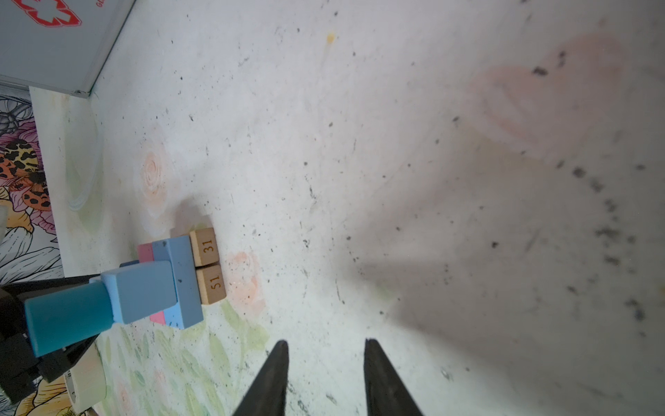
* **the blue slab at pixel (183, 315) lateral offset from jaws:** left 0.097 metres
* **the teal cylinder sideways correction:** left 0.143 metres
* **remaining stroke from the jaw tips to the teal cylinder:** 0.034 metres
